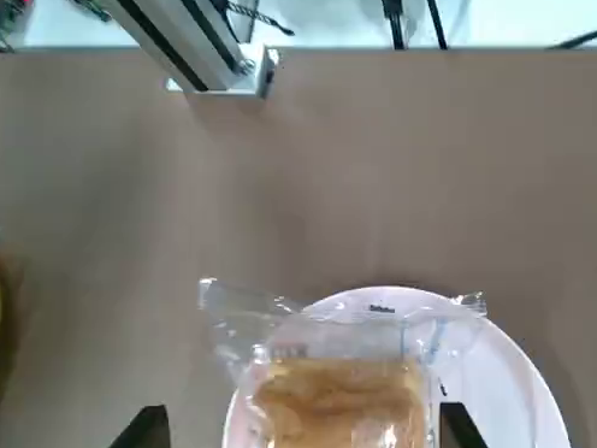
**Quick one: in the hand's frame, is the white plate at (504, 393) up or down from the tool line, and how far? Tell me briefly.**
Shift 3.7 cm down.

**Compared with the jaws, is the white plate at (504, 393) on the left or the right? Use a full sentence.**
The side of the gripper that the white plate at (504, 393) is on is the right.

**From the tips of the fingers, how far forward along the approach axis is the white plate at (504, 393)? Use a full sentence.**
To be level with the white plate at (504, 393), the gripper must still advance 9.2 cm.

